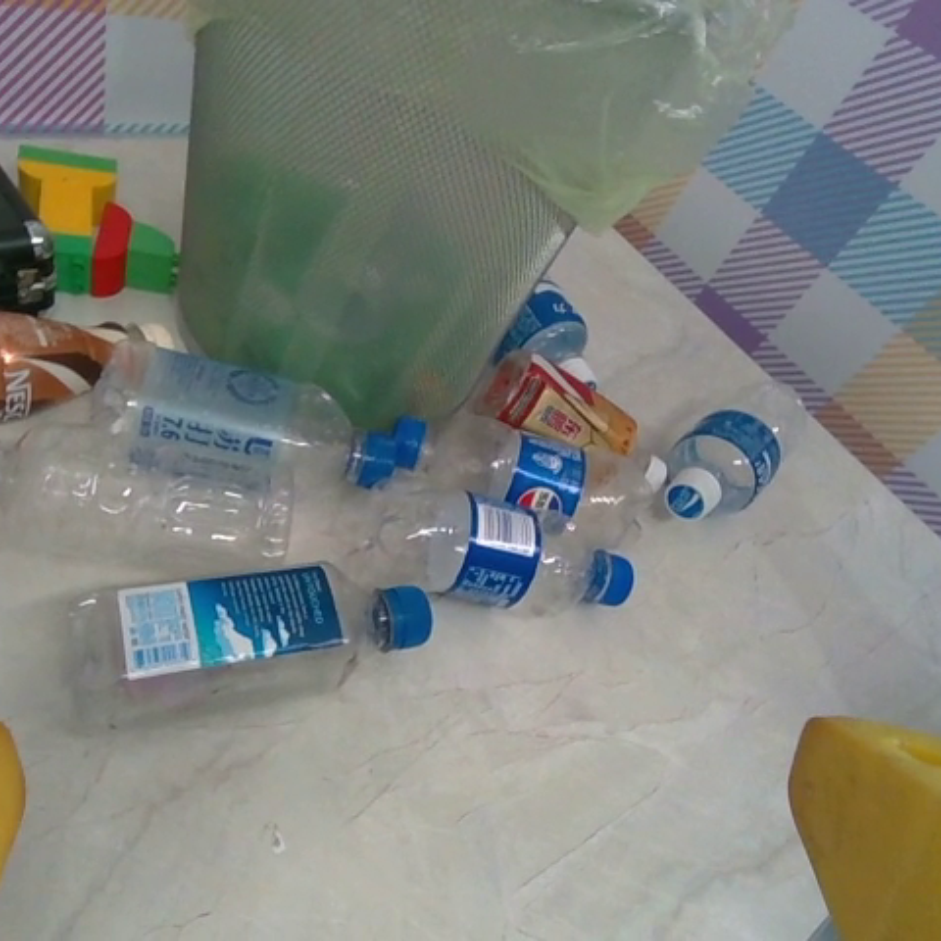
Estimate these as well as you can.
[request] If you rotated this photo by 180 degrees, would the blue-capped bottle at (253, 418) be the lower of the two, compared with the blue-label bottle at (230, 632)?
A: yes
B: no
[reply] A: yes
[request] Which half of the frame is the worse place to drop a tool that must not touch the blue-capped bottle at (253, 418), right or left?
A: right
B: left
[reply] B: left
